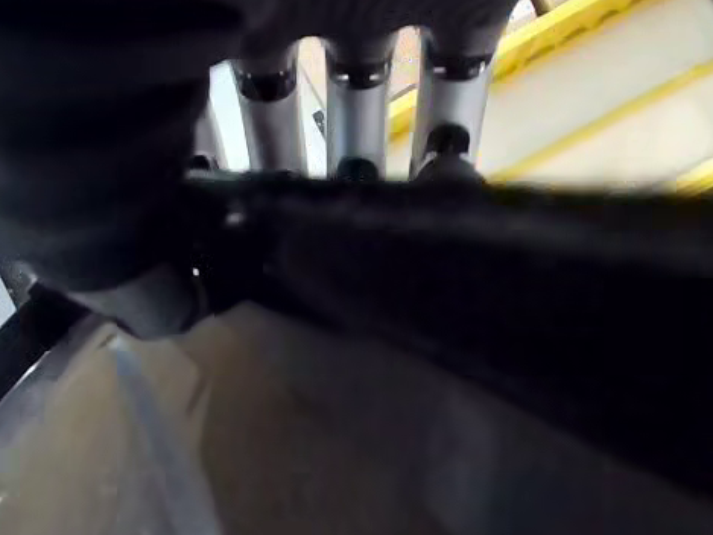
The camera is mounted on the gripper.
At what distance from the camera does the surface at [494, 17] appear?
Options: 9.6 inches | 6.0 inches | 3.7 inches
3.7 inches
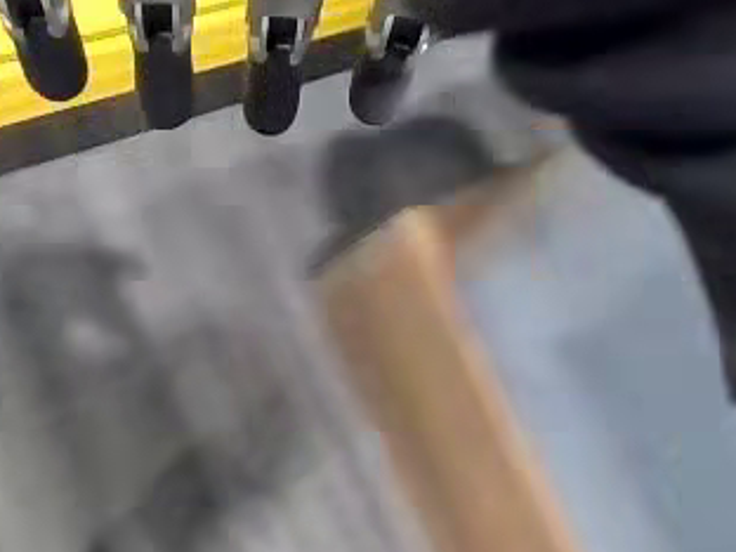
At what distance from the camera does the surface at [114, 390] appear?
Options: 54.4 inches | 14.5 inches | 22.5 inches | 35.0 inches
22.5 inches
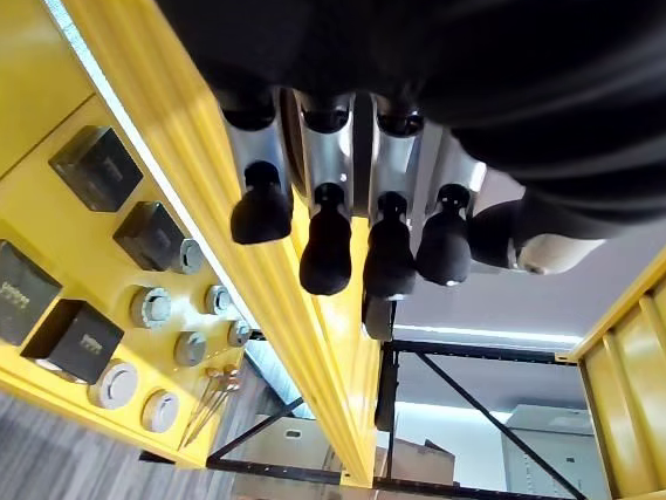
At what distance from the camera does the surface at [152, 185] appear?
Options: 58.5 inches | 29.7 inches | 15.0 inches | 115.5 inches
29.7 inches
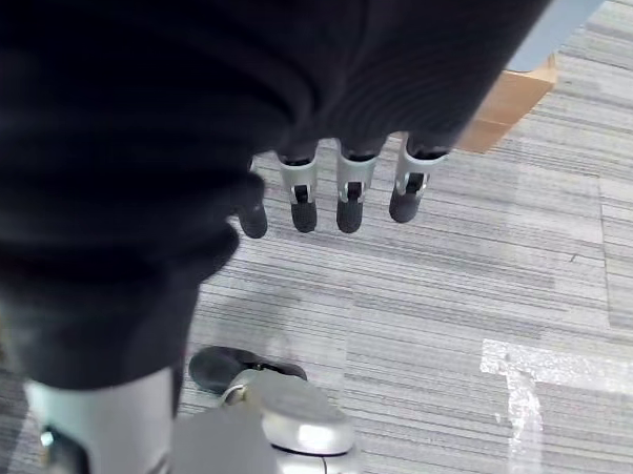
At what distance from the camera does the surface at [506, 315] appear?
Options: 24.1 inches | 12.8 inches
24.1 inches
